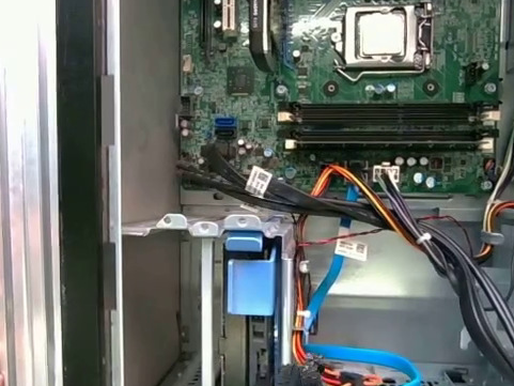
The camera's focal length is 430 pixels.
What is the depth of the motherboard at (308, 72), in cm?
32.8
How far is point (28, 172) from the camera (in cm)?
37.7
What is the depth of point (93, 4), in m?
0.182
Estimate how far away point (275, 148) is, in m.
0.333
